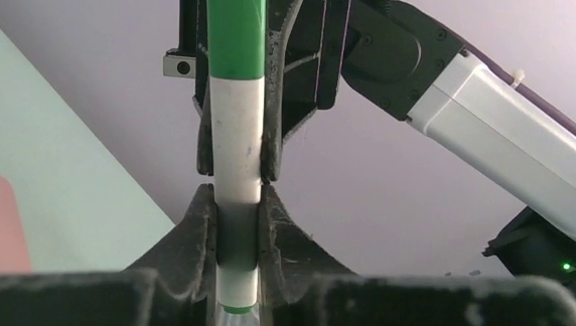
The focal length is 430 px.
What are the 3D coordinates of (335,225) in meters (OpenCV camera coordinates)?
(0.075, 0.101, 0.712)

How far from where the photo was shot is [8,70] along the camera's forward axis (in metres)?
0.506

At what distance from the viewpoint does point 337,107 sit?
25.18 inches

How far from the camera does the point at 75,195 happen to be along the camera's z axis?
0.487m

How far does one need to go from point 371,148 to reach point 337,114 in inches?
2.92

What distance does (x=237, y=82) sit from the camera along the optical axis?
0.099m

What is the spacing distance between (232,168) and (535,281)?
8.2 cm

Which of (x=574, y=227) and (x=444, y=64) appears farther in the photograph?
(x=574, y=227)

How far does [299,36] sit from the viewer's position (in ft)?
0.564

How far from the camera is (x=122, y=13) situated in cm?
58.4

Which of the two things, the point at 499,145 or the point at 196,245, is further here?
the point at 499,145

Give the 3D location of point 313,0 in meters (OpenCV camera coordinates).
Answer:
(0.010, -0.064, 0.168)

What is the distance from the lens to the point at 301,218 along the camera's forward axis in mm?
707

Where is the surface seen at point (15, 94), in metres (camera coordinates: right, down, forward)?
(-0.333, -0.084, 0.495)

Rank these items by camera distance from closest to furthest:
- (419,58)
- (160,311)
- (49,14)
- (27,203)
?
(160,311), (419,58), (27,203), (49,14)

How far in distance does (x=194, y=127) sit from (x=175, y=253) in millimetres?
577

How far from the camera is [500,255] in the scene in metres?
0.388

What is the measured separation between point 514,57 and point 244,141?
598mm

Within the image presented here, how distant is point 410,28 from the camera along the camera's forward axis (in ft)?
0.821

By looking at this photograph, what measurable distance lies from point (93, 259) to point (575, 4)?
666 mm

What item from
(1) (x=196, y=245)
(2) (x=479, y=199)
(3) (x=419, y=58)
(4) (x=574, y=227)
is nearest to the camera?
(1) (x=196, y=245)

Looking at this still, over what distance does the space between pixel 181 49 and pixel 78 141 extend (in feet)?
1.405
